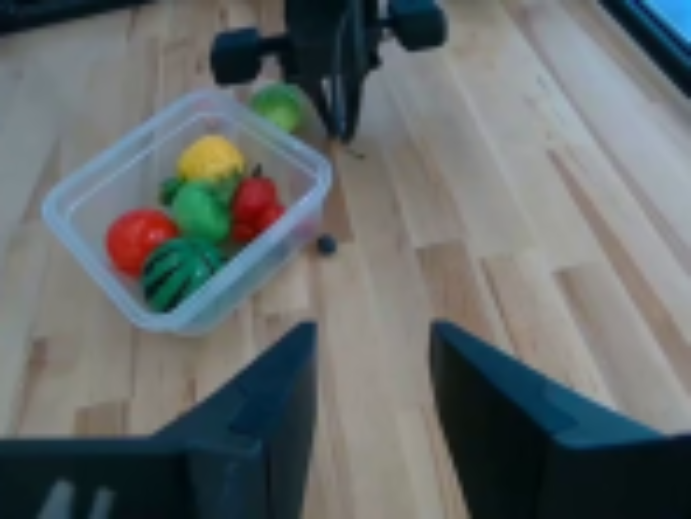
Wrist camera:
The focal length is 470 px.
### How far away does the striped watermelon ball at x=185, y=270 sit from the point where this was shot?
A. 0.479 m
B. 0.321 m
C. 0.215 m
B

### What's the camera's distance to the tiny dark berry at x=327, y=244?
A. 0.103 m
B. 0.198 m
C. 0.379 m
C

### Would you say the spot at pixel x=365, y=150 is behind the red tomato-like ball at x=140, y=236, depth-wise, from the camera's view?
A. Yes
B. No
A

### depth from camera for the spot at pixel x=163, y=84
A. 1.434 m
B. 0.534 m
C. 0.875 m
B

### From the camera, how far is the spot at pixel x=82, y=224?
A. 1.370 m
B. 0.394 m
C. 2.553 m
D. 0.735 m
B

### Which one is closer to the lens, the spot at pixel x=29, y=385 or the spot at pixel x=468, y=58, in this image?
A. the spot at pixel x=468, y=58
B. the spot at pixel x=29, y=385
B

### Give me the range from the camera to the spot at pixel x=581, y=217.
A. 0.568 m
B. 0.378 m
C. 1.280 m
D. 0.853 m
B

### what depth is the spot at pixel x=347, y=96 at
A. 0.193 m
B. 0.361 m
B

